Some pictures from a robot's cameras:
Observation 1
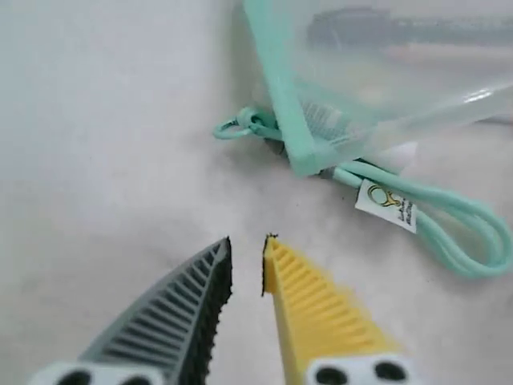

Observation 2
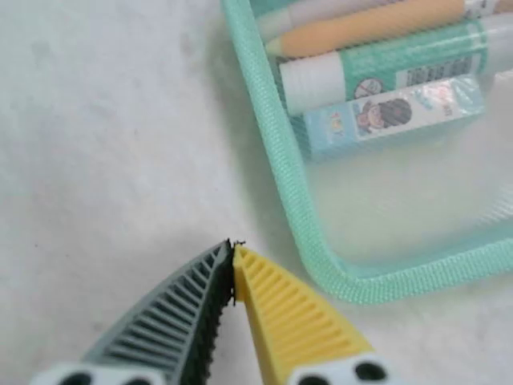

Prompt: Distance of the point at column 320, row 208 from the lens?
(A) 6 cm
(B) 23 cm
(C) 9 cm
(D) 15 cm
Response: (D)

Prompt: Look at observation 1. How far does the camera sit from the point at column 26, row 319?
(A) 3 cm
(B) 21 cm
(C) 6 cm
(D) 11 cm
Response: (B)

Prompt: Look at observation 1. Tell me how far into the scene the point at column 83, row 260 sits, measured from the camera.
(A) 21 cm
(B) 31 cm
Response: (A)

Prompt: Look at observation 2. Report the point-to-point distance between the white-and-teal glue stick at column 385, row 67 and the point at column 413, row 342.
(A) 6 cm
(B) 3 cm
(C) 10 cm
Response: (C)

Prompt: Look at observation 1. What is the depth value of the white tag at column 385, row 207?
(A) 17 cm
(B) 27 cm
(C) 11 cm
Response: (A)

